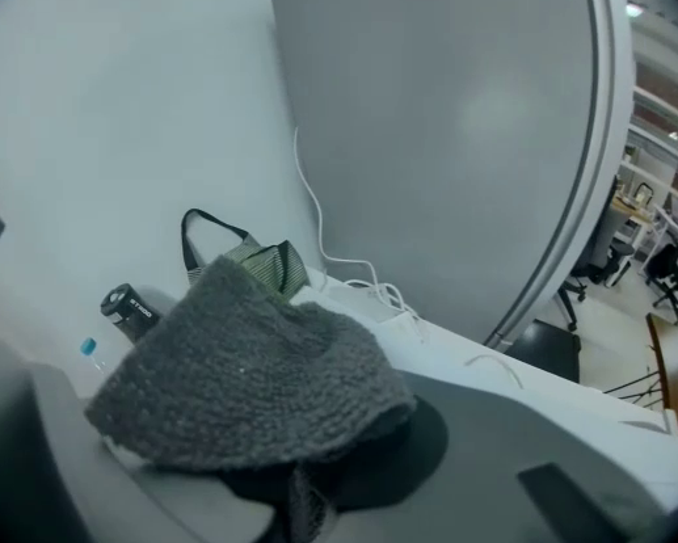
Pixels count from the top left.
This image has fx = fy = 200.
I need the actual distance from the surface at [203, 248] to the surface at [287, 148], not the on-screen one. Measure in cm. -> 32.4 cm
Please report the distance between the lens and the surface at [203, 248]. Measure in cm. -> 36.6 cm
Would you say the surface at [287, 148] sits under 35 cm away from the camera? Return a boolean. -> false
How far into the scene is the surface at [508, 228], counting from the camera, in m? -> 0.274 m
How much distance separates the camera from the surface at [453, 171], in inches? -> 10.5 in
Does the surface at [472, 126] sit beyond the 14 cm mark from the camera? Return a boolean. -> true
